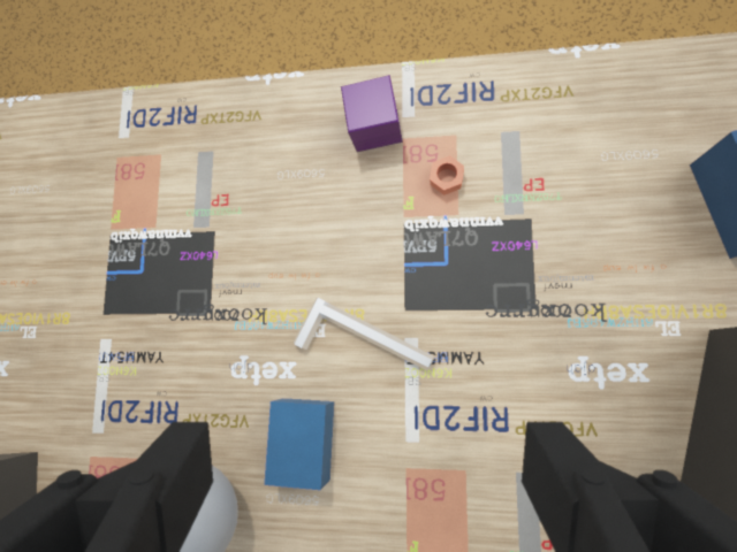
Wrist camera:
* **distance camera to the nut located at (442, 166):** 304 mm
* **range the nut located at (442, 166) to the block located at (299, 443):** 184 mm
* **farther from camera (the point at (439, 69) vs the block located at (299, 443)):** The point at (439, 69)
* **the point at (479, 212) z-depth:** 303 mm
